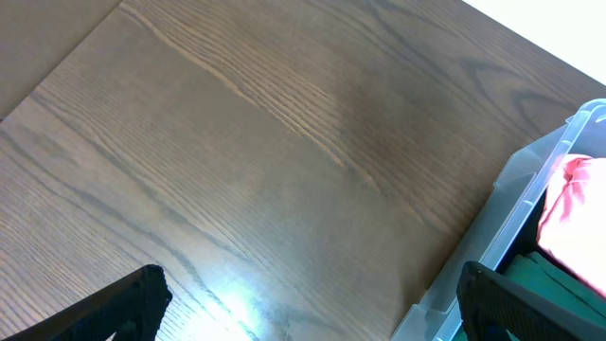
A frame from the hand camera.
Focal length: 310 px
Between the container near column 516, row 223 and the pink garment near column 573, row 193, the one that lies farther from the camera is the pink garment.
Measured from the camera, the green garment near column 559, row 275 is 31.7 cm away.
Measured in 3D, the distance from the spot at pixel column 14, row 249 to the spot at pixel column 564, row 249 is 69.9 cm.
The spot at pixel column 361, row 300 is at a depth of 41.1 cm.
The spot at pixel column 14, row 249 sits 42.2 cm from the camera.
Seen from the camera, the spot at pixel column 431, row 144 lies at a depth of 45.7 cm.
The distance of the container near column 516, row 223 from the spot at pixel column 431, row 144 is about 18.8 cm.
